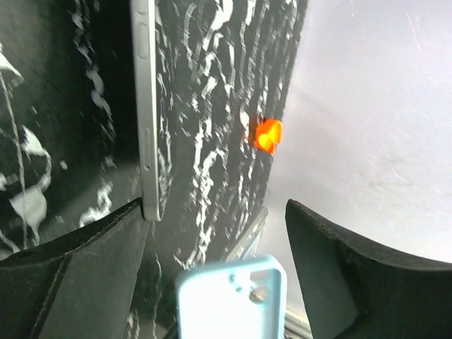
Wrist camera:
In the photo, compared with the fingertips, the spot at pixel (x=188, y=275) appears lower.
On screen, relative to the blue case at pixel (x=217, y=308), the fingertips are higher.
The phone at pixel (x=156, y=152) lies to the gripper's left.
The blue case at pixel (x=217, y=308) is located 8.9 cm from the end effector's fingertips.
